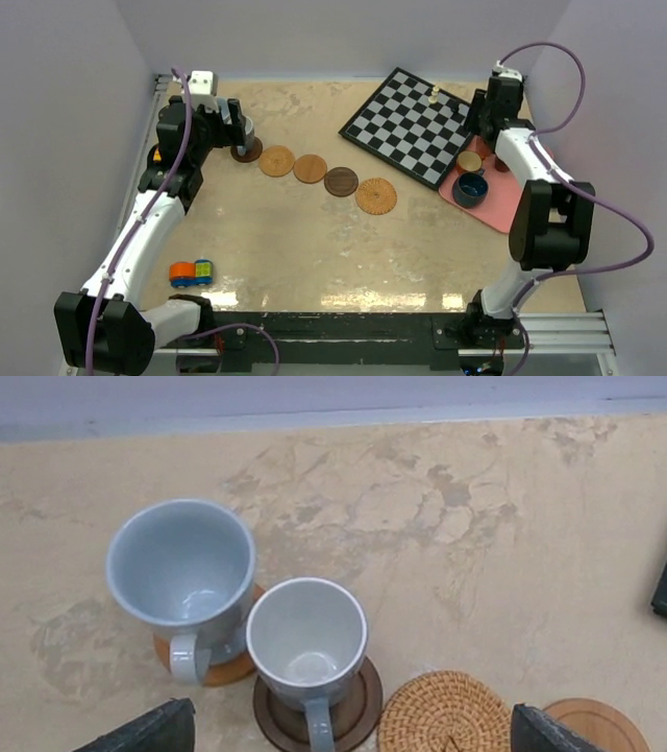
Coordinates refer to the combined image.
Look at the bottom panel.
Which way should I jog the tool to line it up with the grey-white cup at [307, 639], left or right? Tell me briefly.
Confirmed: left.

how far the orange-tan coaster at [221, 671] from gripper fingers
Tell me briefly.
Estimated at 283 mm.

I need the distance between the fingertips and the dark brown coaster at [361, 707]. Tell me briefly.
I estimate 260 mm.

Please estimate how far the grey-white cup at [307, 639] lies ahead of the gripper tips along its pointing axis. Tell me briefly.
Approx. 169 mm.

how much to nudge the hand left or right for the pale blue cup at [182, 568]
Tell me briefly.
For the pale blue cup at [182, 568]: 122 mm left.

